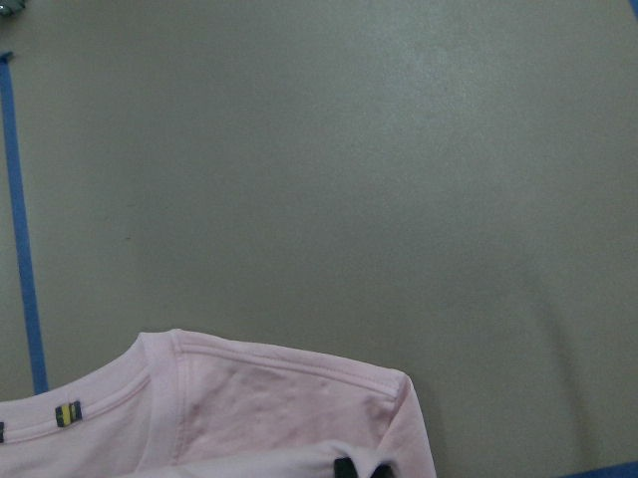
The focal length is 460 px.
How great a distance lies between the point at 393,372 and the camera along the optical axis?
0.25m

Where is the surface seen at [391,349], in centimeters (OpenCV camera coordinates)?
(3.9, 6.1, 25.2)

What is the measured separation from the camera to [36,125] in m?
0.32

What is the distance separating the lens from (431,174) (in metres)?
0.26

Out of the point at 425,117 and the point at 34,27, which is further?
the point at 34,27

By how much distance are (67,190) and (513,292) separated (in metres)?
0.28

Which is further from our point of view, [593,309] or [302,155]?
[302,155]

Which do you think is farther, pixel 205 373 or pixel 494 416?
pixel 205 373

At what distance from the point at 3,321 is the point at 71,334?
0.167 feet

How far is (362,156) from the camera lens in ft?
0.90

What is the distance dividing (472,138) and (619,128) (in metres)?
0.08

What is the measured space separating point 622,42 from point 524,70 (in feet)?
0.18

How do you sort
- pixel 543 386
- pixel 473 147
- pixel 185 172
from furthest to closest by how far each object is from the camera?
pixel 185 172
pixel 473 147
pixel 543 386

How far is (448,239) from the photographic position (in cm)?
25.7

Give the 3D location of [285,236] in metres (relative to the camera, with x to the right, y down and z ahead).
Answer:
(-0.021, -0.001, 0.273)

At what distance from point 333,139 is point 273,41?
0.261ft

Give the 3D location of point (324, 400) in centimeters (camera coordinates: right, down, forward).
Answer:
(0.2, 8.9, 25.0)

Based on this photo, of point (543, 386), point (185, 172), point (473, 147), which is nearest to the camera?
point (543, 386)

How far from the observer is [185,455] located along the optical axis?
0.852ft

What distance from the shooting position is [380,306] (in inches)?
10.11

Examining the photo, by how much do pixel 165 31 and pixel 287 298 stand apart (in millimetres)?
200

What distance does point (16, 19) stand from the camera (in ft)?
1.10

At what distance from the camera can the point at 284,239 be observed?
0.27 m
